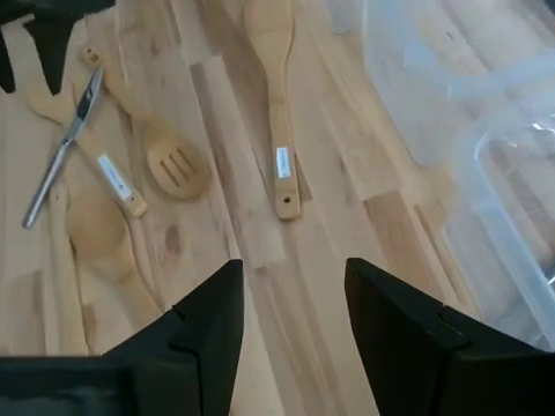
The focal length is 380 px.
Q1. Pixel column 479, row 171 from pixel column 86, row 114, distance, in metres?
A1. Roughly 0.453 m.

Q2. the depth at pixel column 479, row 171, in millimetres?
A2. Roughly 219 mm.

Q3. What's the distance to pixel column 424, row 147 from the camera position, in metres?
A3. Roughly 0.390 m.

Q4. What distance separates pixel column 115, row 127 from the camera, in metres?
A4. Roughly 0.463 m.

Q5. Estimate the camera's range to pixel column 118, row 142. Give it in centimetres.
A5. Roughly 45.4 cm.

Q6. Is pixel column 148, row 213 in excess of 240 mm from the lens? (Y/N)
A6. Y.

